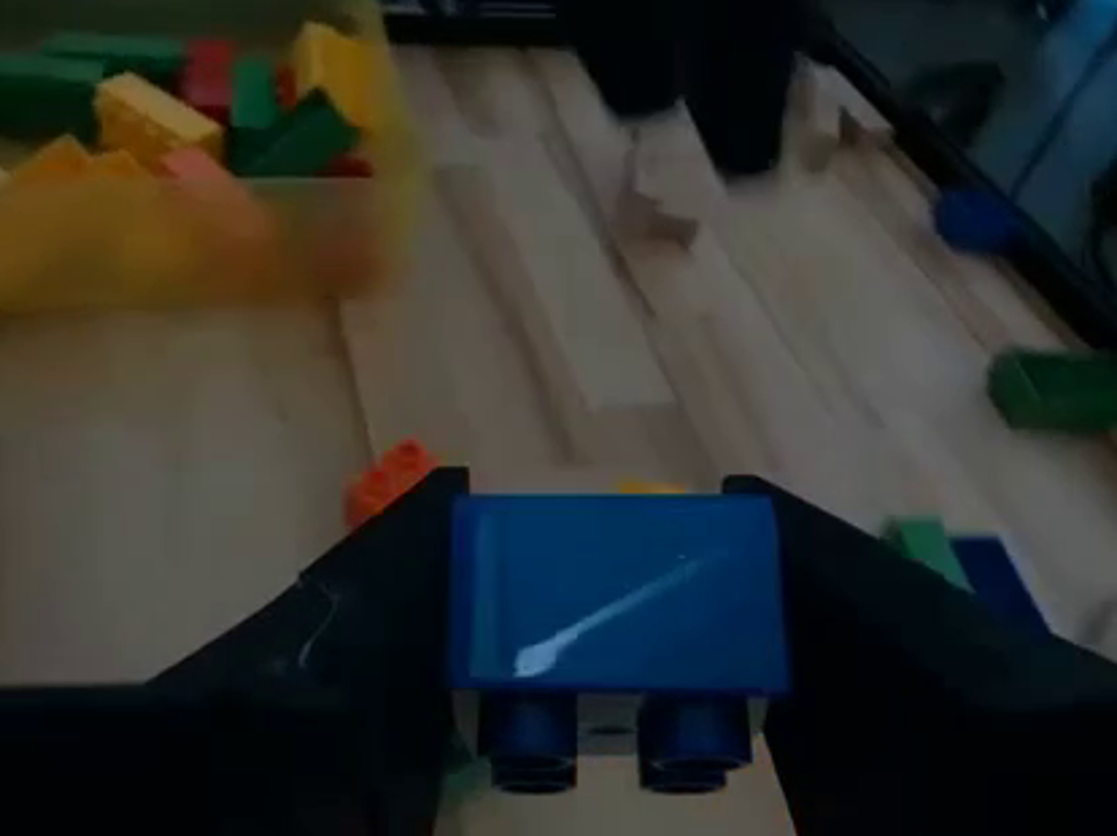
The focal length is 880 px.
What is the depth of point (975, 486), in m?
0.380
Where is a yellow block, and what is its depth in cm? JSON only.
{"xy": [330, 57], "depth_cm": 43.7}
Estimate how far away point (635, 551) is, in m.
0.085
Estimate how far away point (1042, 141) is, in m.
2.575
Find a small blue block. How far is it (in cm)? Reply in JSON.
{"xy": [978, 222], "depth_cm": 50.1}
